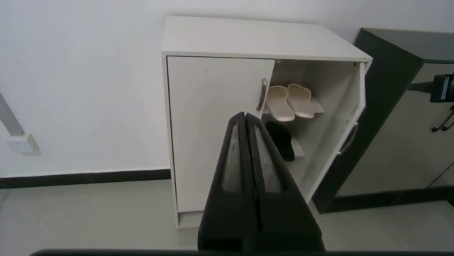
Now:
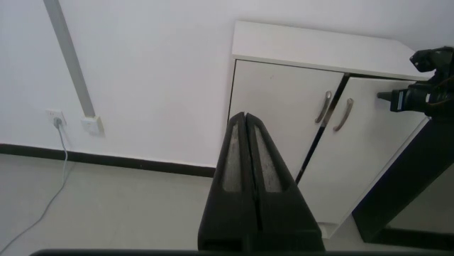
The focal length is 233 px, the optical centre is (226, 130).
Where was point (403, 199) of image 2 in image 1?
[346, 169]
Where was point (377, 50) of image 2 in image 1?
[305, 35]
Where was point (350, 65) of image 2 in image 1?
[281, 51]
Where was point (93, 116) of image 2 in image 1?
[22, 134]
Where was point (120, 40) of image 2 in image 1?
[38, 45]
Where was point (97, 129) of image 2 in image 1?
[30, 148]
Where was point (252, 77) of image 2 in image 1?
[187, 72]
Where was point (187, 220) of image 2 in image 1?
[149, 227]
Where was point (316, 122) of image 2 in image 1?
[258, 110]
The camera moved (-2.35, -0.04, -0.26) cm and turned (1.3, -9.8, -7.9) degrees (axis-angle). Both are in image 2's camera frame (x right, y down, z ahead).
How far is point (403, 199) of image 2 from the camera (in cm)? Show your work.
In image 1: (346, 169)
Lens distortion: small
Without the rotation = (346, 169) rotated by (-1.3, 9.8, 7.9) degrees = (395, 200)
Parallax in x = 395 - 403 = -8 px, too small to triangulate
Estimated depth ≈ 47.7 cm
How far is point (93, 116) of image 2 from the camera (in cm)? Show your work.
In image 1: (22, 134)
Lens distortion: small
Without the rotation = (22, 134) rotated by (-1.3, 9.8, 7.9) degrees = (85, 116)
Parallax in x = 85 - 93 = -8 px, too small to triangulate
Estimated depth ≈ 59.5 cm
